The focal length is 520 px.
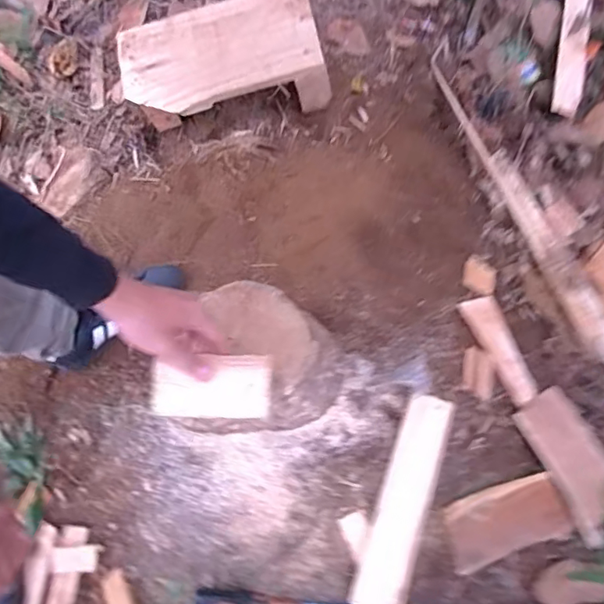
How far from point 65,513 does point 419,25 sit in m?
1.164

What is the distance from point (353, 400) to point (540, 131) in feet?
2.496

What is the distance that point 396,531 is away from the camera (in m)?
0.737

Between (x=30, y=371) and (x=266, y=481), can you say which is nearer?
(x=266, y=481)

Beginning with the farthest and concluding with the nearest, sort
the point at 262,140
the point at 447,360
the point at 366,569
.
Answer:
the point at 262,140
the point at 447,360
the point at 366,569

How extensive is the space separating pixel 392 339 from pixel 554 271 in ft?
1.328

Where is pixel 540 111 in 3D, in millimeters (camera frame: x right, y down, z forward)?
(538, -428, 1103)

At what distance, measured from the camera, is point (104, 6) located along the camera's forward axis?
1194mm

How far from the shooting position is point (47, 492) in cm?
95.5

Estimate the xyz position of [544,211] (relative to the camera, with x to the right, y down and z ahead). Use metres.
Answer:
(0.514, -0.191, 1.054)

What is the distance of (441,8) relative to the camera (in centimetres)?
110.1

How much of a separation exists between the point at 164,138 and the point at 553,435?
91.7 centimetres

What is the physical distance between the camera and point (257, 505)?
78.4cm

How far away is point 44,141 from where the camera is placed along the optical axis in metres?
1.153

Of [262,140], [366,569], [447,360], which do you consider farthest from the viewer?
[262,140]

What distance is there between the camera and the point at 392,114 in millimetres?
1018

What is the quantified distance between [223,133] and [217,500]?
660mm

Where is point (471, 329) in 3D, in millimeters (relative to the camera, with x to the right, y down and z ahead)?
(286, 46, 863)

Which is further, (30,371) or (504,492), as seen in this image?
(30,371)

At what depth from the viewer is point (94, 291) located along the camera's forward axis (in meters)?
0.477

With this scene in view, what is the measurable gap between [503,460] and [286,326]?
1.313ft

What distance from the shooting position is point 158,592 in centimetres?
83.5

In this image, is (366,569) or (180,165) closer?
(366,569)
